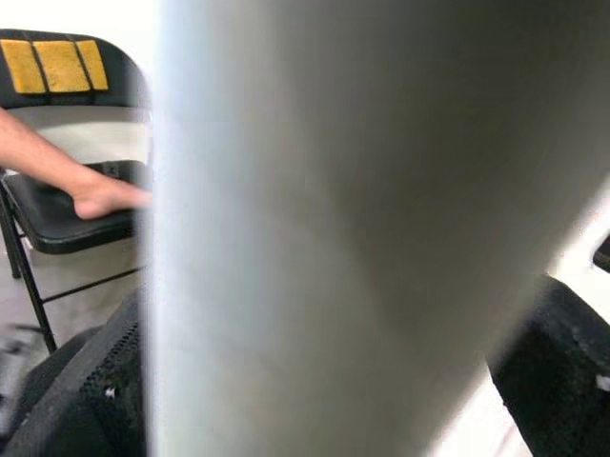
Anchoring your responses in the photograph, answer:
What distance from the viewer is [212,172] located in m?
0.084

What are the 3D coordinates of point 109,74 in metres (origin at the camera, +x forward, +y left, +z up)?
(0.925, 0.474, 0.359)

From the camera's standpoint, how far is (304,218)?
0.201 ft

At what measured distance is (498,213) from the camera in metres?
0.079

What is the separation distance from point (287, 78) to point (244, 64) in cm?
1.5

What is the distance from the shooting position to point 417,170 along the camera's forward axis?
7.5cm

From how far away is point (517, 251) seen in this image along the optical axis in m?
0.081

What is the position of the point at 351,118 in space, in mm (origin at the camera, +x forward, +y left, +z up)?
(105, -12, 29)

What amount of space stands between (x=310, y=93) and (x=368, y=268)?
5.6 centimetres

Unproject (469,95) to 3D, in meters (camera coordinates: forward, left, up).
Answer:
(0.074, -0.031, 0.024)

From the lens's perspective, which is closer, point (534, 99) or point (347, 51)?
point (534, 99)

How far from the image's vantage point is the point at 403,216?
76 mm

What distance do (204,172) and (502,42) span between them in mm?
65

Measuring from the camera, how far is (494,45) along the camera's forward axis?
7.3 cm

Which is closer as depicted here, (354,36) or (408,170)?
(408,170)

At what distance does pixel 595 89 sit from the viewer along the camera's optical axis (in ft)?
0.254

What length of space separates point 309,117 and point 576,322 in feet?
0.256

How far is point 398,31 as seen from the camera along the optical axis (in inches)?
2.90

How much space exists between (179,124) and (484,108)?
0.057m

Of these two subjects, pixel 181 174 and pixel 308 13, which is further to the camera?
pixel 308 13

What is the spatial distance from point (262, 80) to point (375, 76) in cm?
3.3
